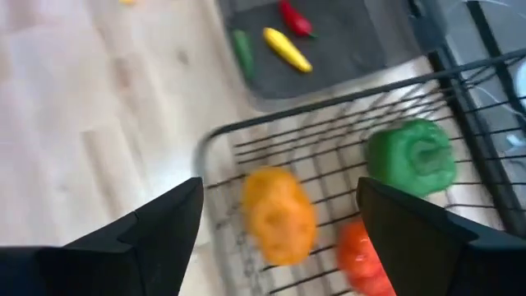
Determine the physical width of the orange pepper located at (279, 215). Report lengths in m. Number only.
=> 0.060
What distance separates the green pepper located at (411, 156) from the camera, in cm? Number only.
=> 23.2
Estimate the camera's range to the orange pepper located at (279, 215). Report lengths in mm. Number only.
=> 228
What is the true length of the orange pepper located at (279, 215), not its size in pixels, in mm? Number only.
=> 90
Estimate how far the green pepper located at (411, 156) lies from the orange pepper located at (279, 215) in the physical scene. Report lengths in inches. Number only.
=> 4.9
